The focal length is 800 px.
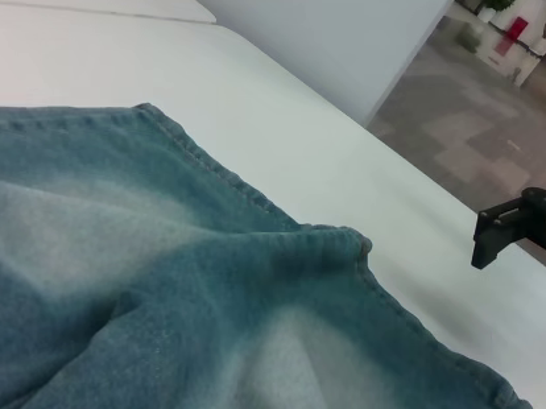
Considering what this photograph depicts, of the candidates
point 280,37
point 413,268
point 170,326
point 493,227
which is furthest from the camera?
point 280,37

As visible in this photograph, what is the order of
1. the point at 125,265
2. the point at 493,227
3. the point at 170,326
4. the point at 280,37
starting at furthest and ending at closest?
the point at 280,37 > the point at 493,227 > the point at 125,265 > the point at 170,326

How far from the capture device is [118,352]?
0.311m

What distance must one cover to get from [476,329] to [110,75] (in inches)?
13.25

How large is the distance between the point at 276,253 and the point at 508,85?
667.3 cm

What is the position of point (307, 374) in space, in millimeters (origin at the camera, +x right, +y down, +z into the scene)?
(18, 87, 412)

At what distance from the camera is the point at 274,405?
377mm

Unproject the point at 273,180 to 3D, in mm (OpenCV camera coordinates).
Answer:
(0, -19, 625)

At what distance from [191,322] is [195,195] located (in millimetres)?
186

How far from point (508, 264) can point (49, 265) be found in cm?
50.4

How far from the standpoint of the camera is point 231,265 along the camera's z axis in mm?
435

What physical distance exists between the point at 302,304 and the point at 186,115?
0.737 ft

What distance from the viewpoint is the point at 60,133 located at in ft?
1.637

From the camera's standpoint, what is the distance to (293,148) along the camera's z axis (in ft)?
2.336

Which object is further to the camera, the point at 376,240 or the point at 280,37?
the point at 280,37

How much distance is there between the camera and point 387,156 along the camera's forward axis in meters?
0.845

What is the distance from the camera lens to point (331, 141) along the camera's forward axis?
0.787 meters

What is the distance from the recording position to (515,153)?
16.010 ft

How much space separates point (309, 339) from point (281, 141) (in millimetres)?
292

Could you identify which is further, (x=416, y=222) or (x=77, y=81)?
(x=416, y=222)

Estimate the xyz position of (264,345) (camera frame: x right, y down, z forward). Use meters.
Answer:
(-0.004, 0.072, 0.415)

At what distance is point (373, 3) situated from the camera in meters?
0.902

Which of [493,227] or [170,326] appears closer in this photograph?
[170,326]
